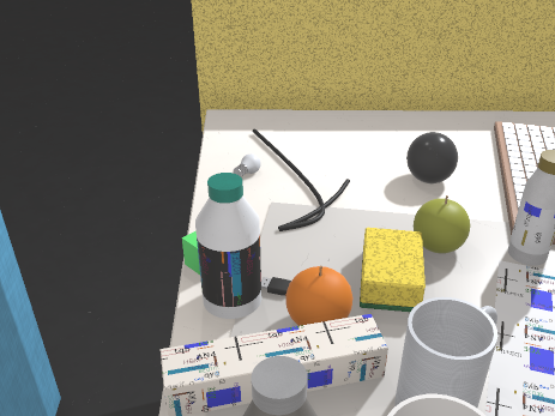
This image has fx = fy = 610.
**The surface at (23, 265) or the ball at (432, 157), which one's closer?**
the ball at (432, 157)

**Give the depth of the surface at (192, 403) relative to the camera. (Unit: cm) Round it.**
49cm

**110cm: is the surface at (379, 350) farther than that from the camera?**
no

**The surface at (212, 275) or the surface at (330, 168), farther from camera?**
the surface at (330, 168)

**The surface at (550, 235) closer than 26cm to the lens?**
no

